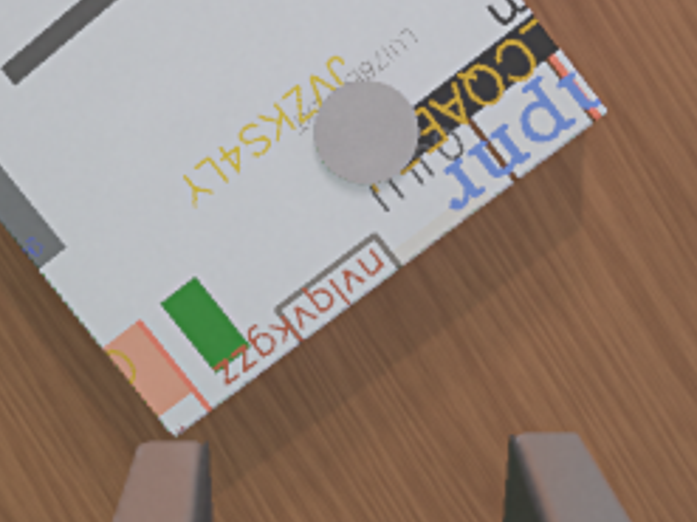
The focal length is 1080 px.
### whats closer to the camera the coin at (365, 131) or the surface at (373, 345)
the coin at (365, 131)

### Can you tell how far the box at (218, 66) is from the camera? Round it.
26 centimeters

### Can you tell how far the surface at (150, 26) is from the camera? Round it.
26 centimeters

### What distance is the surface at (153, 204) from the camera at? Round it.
26 centimeters

